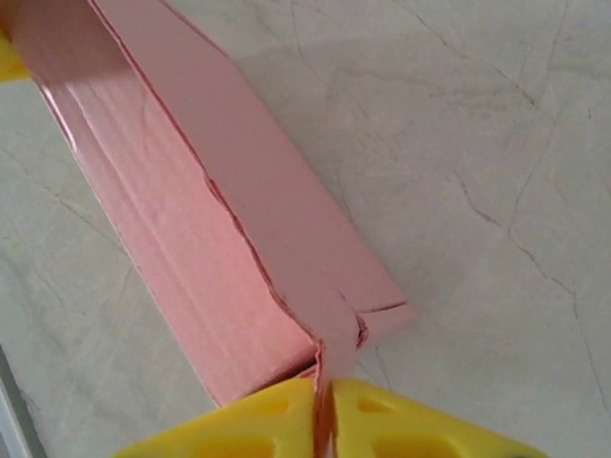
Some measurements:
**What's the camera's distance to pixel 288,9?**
Around 9.8 inches.

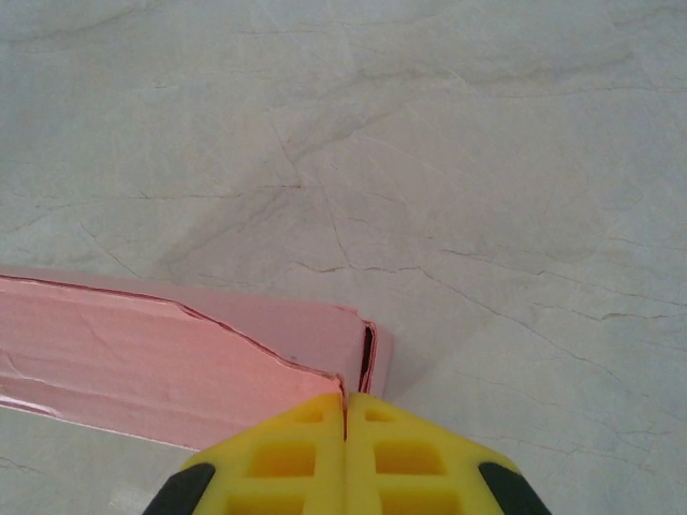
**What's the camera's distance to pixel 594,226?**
Around 8.4 inches.

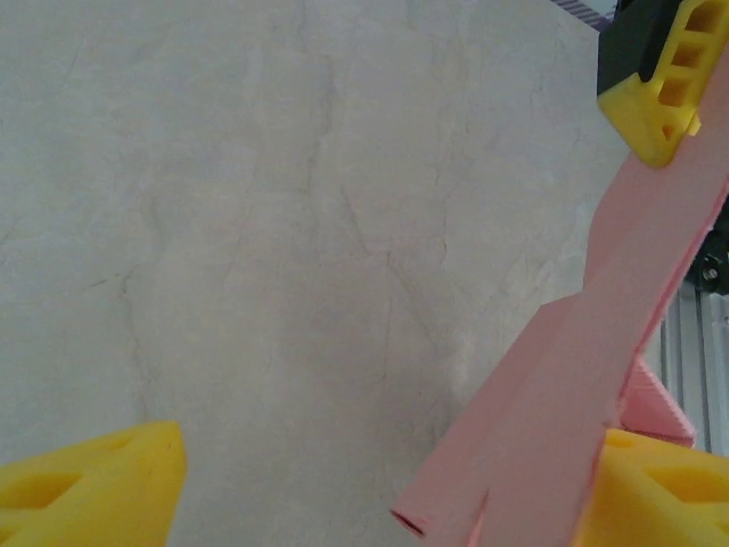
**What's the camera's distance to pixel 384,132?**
Around 15.8 inches.

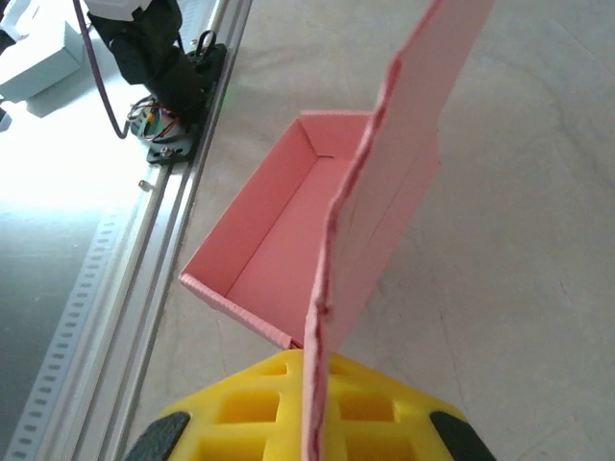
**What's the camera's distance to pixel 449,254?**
Around 11.4 inches.

